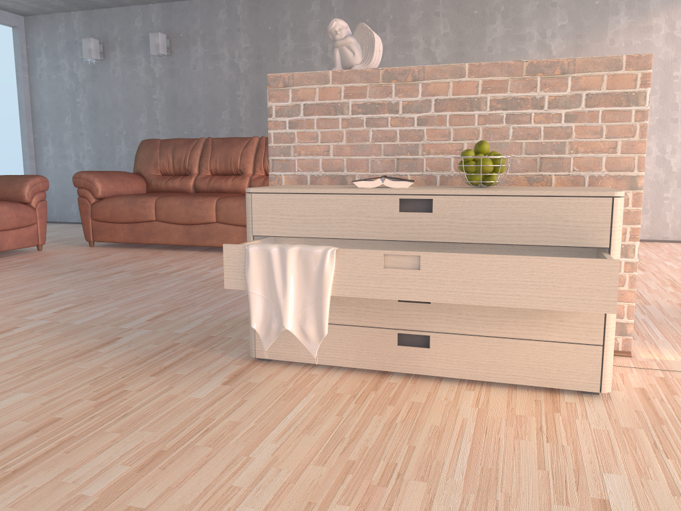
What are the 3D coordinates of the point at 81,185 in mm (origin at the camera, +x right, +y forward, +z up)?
(-2211, 5035, 593)

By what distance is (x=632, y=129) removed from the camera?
2.03 m

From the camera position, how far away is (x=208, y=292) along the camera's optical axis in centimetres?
326

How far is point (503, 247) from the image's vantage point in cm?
191

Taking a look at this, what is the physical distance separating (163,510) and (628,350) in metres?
1.69

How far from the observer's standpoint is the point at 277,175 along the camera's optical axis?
2.44 m

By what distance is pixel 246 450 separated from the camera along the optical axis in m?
1.44

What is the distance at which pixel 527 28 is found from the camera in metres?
5.42

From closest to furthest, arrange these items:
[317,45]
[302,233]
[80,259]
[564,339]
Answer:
[564,339], [302,233], [80,259], [317,45]

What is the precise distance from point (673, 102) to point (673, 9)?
782mm

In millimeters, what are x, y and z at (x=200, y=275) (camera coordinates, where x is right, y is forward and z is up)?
(-897, 3778, -126)

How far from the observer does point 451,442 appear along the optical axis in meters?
1.47

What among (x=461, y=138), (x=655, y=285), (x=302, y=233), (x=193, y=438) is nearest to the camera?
(x=193, y=438)

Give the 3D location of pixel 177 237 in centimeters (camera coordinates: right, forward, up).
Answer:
(-134, 483, 14)

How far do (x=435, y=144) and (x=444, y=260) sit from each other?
76 cm

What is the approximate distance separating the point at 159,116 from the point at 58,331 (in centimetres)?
469

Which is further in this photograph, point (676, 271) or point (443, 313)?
point (676, 271)

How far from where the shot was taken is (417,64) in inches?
227

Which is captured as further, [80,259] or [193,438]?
[80,259]

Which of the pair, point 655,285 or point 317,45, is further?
point 317,45

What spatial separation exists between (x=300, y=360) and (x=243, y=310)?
0.89m

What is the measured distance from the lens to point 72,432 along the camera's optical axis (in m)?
1.54

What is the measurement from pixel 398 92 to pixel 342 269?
88 cm
